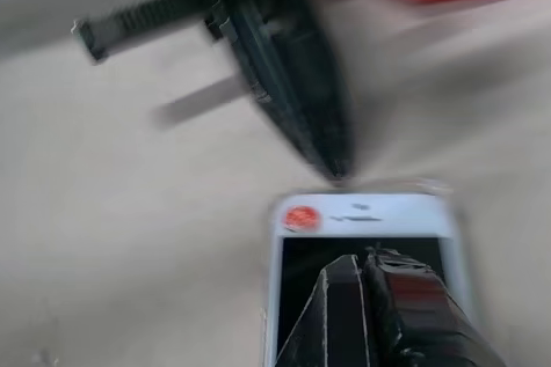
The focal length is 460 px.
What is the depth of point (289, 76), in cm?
14.6
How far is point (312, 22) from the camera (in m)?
0.150
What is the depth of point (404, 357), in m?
0.061
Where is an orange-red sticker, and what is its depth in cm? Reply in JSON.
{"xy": [302, 218], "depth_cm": 14.8}
